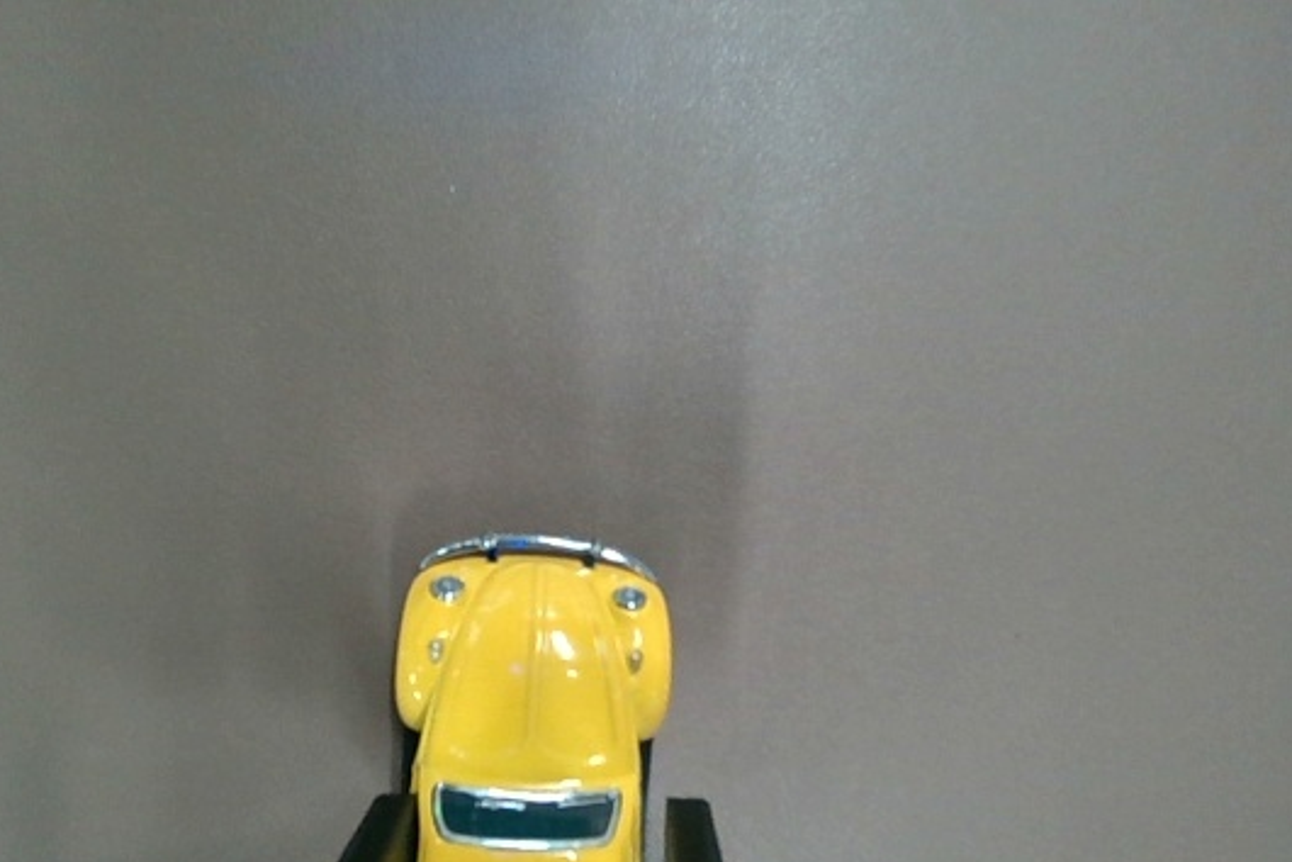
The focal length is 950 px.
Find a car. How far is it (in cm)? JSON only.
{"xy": [534, 651], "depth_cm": 14.7}
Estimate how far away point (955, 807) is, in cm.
18.8
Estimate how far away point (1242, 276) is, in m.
0.181
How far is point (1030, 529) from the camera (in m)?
0.183
